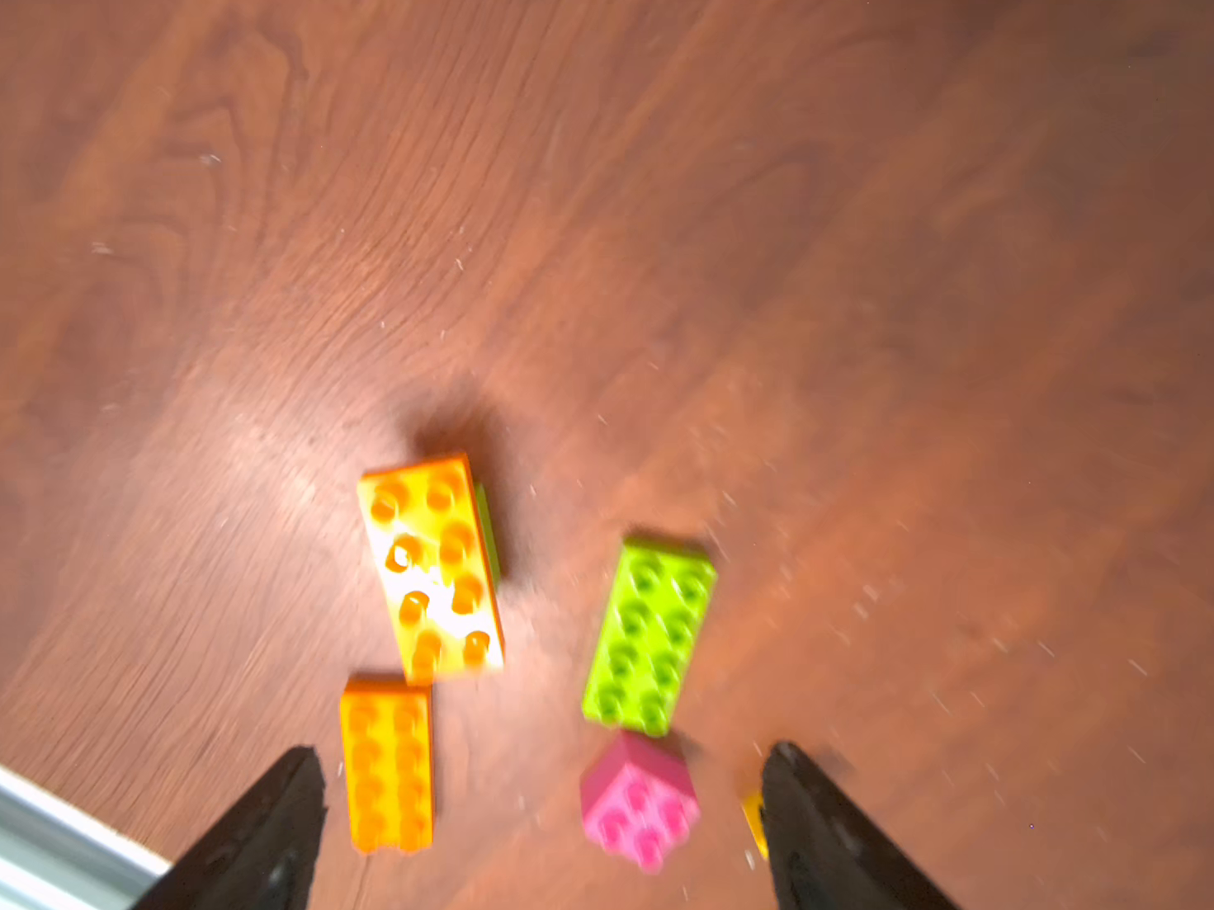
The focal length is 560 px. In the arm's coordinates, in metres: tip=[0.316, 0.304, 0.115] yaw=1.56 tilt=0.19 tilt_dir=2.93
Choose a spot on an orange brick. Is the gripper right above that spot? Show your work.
Orange brick: at (387, 746)
Spot straight below the gripper: (539, 534)
Offset right in the picture ≈ -0.055 m
Offset up in the picture ≈ -0.075 m
Picture right, in the arm's axes = (cos(yaw), sin(yaw)) = (cos(1.56), sin(1.56)) = (0.011, 1.000)
Picture up, in the arm's axes = (-sin(yaw), cos(yaw)) = (-1.000, 0.011)
Move = offset right × picture right + offset up × picture up = -0.055 × (0.011, 1.000) + (-0.075) × (-1.000, 0.011) = (0.074, -0.056) m
Goal = tip + move = (0.316, 0.304) + (0.074, -0.056) = (0.390, 0.248) m
Distance to move = √(0.074² + (-0.056)²) = 0.093 m
Lined up (within 0.02 m)? 0.093 ≥ 0.02, so no
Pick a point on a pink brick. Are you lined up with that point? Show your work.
Pink brick: at (640, 800)
Spot straight below the gripper: (539, 534)
Offset right in the picture ≈ 0.037 m
Offset up in the picture ≈ -0.090 m
Picture right, in the arm's axes = (cos(yaw), sin(yaw)) = (cos(1.56), sin(1.56)) = (0.011, 1.000)
Picture up, in the arm's axes = (-sin(yaw), cos(yaw)) = (-1.000, 0.011)
Move = offset right × picture right + offset up × picture up = 0.037 × (0.011, 1.000) + (-0.090) × (-1.000, 0.011) = (0.090, 0.036) m
Goal = tip + move = (0.316, 0.304) + (0.090, 0.036) = (0.406, 0.340) m
Distance to move = √(0.090² + 0.036²) = 0.097 m
Lined up (within 0.02 m)? 0.097 ≥ 0.02, so no
